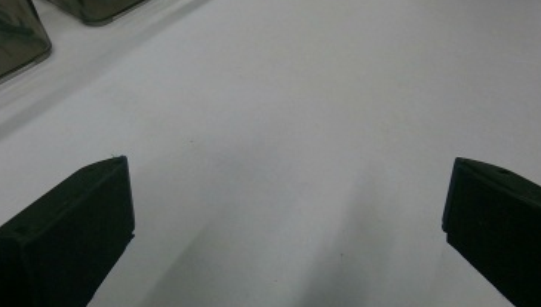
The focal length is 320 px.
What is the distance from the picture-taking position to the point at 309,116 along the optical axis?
169 mm

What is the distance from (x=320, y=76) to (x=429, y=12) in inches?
5.03

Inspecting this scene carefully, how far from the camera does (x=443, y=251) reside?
0.443 ft

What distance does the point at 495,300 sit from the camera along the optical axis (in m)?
0.126

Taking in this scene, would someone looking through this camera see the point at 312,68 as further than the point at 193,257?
Yes

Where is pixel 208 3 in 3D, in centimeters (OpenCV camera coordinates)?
(-4.3, -10.4, 21.9)

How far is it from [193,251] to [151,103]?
0.080 metres

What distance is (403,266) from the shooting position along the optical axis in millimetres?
129

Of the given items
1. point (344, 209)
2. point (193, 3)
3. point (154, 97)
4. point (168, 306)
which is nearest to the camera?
point (168, 306)

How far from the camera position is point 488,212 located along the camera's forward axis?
0.075 m

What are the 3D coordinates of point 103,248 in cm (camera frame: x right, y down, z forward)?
(-3.8, 2.1, 7.1)

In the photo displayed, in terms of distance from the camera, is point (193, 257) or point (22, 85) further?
point (22, 85)

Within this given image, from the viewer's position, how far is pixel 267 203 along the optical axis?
13.7 cm

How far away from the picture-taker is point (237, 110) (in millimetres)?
165

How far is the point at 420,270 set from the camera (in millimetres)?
129

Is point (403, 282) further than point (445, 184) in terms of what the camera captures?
No

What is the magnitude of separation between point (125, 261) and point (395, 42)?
0.208 metres

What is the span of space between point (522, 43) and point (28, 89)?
0.322 meters

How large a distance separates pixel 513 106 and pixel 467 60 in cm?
4.3

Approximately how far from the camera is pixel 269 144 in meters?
0.155

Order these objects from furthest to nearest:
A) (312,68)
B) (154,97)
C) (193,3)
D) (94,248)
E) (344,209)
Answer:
(193,3), (312,68), (154,97), (344,209), (94,248)

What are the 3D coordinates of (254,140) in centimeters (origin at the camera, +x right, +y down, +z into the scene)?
(-0.8, -0.7, 15.6)

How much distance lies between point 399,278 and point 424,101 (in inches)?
4.23
